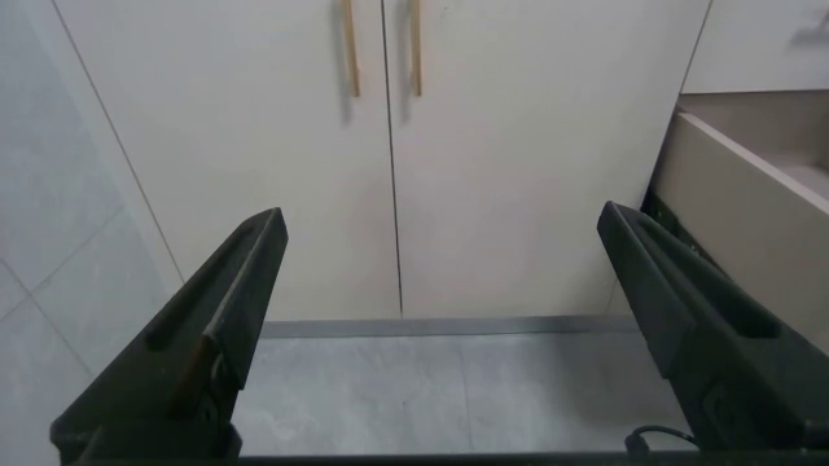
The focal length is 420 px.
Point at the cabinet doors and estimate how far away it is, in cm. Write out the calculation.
Location: (520, 143)
Endpoints: (394, 159), (654, 159)
Apparent size = 654 − 394 = 260 px
Physical size ≈ 40.4 cm
Depth = focal length × physical size ÷ apparent size = 420 × 40.4 ÷ 260 = 65.3 cm
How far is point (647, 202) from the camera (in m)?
0.72
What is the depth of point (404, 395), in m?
0.85
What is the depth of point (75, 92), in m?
0.57
